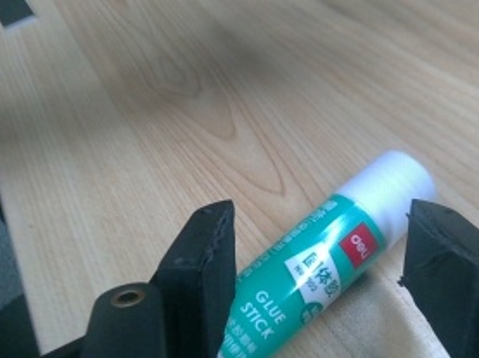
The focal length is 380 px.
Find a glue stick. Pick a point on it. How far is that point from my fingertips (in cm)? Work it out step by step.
Where the fingertips would meet: pixel (319, 229), depth: about 11.2 cm
Glue stick: pixel (331, 260), depth: about 10.5 cm
Ahead = object depth - fingertip depth = 10.5 - 11.2 = -0.7 cm
Right of the fingertips: about 0.3 cm
Down from the fingertips: about 0.8 cm
Straight-line distance = sqrt(ahead^2 + right^2 + down^2) = sqrt((-0.7)^2 + 0.3^2 + 0.8^2) = 1.1 cm
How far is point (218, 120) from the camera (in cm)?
17.5
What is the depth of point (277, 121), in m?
0.17
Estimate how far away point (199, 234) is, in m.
0.08
